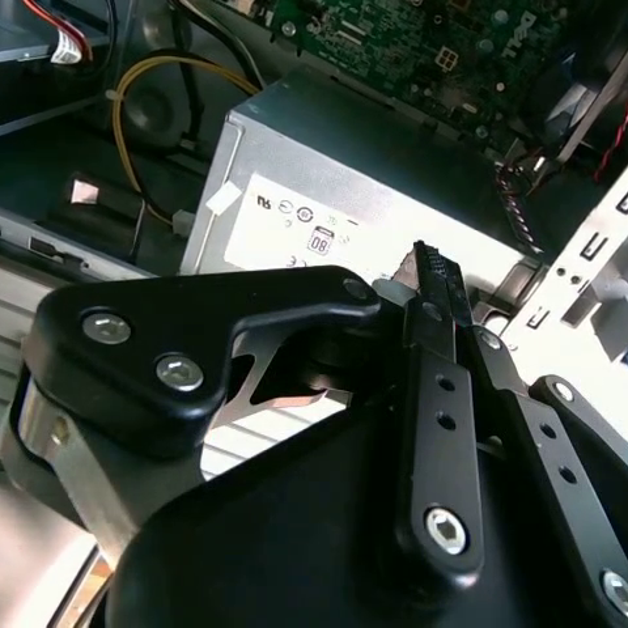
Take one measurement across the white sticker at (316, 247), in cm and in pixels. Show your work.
Real size ≈ 6.4 cm
Edge pixels: (238, 216), (380, 273)
Apparent size = sqrt((380 - 238)^2 + (273 - 216)^2) = 153 px
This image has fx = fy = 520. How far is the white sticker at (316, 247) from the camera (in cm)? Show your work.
Distance = focal length * real size / apparent size = 520 * 6.4 / 153 = 21.8 cm
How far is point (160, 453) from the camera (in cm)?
7.1
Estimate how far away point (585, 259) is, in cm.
20.3
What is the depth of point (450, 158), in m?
0.299
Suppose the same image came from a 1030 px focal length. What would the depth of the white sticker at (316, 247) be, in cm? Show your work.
Distance = focal length * real size / apparent size = 1030 * 6.4 / 153 = 43.1 cm
